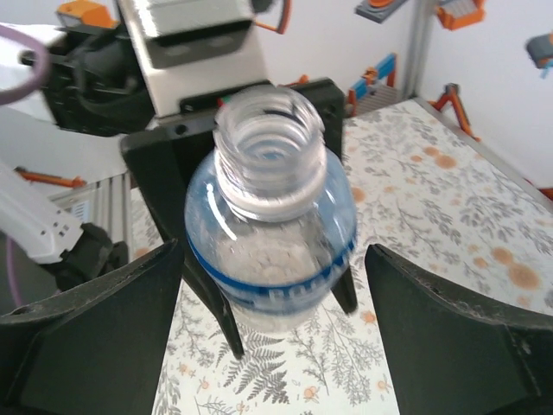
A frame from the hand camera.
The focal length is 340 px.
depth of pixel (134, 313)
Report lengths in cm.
9.9
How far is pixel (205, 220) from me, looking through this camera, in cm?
11.6
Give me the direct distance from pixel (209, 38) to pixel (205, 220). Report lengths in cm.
7.2
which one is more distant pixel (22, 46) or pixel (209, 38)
pixel (22, 46)
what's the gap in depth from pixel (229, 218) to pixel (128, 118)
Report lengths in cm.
12.8
